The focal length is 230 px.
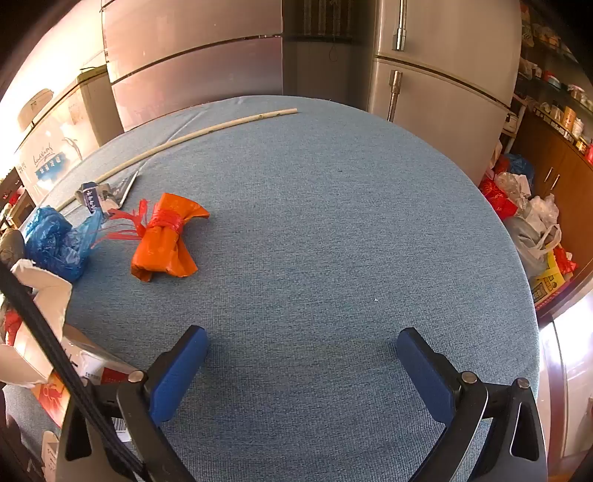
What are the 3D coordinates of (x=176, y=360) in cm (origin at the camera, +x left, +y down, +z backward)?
(4.9, 4.0, -7.6)

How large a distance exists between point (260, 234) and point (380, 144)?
0.22 meters

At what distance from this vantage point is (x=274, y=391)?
9.8 centimetres

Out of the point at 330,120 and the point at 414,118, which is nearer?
the point at 330,120

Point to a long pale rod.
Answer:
(178, 141)

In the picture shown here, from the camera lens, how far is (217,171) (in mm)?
211

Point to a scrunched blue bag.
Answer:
(55, 237)

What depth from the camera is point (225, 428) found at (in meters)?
0.09

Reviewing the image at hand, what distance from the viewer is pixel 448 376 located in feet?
0.21

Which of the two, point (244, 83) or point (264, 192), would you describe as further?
point (244, 83)

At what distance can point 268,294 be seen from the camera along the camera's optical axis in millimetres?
130

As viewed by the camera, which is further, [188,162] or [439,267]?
[188,162]

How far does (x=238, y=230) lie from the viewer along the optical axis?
16.1 centimetres

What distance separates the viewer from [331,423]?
8.8 cm

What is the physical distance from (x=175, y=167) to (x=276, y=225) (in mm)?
170

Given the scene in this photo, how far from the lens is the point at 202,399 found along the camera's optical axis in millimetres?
93

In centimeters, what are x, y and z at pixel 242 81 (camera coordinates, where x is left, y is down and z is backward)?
(14.8, -46.9, -44.0)

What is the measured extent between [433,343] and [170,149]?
36.8cm

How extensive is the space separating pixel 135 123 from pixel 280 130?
24.19 inches
